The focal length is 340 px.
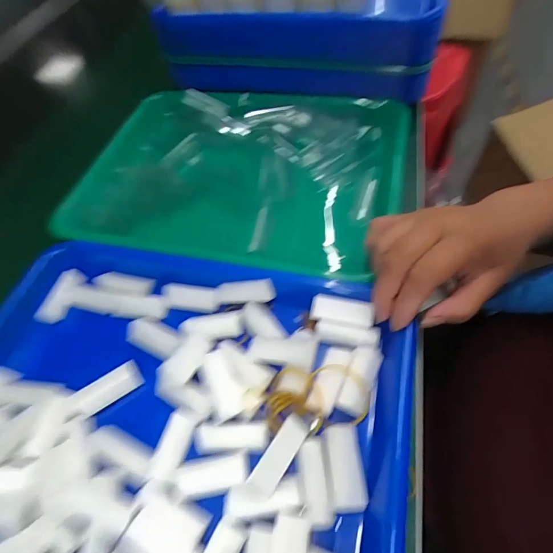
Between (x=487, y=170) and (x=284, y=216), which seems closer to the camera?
(x=284, y=216)

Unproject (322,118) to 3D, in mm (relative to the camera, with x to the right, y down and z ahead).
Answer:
(53, -183, 396)

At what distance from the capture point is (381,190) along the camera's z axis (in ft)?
1.195

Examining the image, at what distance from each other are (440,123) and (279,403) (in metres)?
1.015

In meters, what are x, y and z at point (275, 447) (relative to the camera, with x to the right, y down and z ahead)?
(-0.001, 0.109, 0.219)

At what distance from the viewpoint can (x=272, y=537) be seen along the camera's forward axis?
19.7cm

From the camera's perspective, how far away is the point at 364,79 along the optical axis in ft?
1.222

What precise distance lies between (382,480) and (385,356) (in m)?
0.078

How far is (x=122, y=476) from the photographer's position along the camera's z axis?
226mm

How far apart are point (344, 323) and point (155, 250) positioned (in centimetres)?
17.7

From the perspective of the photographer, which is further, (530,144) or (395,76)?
(530,144)

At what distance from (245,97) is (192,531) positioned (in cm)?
42.3

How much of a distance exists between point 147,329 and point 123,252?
3.13 inches

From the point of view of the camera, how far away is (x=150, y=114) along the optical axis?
0.431 meters

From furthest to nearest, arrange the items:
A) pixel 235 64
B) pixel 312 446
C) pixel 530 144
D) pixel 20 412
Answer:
pixel 530 144 > pixel 235 64 > pixel 20 412 > pixel 312 446

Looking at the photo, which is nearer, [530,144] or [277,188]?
[277,188]

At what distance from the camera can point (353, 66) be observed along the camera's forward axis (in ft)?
1.192

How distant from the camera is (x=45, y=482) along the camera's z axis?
0.738ft

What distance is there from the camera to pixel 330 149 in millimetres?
383

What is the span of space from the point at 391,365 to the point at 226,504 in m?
0.141

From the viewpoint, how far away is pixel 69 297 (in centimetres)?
30.5

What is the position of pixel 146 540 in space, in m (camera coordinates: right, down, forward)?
(-0.076, 0.154, 0.199)

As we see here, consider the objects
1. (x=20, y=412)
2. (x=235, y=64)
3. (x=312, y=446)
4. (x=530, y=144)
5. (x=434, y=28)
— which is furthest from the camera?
(x=530, y=144)
